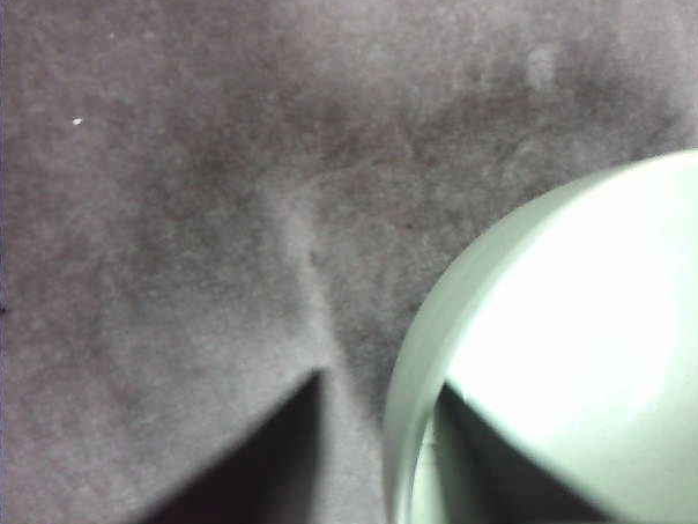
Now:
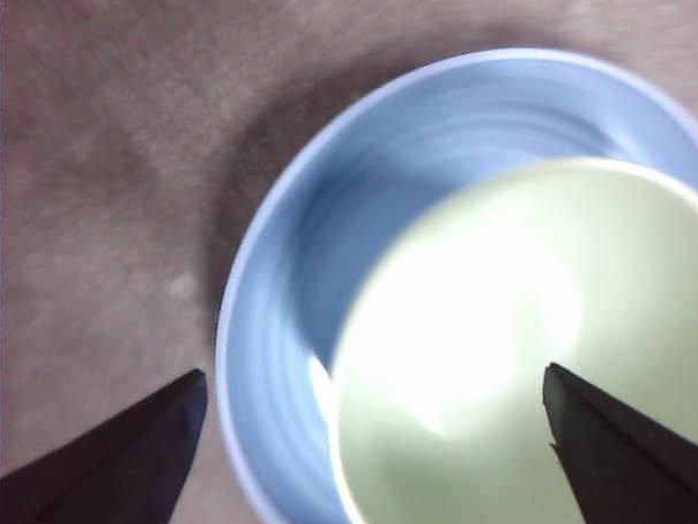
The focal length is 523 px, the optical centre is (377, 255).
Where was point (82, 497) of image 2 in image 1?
on the gripper
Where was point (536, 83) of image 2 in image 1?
out of view
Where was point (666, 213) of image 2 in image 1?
out of view
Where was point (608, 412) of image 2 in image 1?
on the gripper
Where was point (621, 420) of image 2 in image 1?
on the gripper
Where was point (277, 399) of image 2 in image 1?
out of view
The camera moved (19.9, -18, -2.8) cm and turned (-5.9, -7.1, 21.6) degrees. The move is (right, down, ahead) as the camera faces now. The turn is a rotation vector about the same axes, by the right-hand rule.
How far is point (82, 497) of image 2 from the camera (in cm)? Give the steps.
Same point in image 1: it moves with the camera, so can't triangulate
Depth by eye ≈ 7.9 cm
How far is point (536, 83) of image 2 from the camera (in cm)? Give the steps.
Same point in image 1: out of view, so can't triangulate
Depth by eye ≈ 17.0 cm
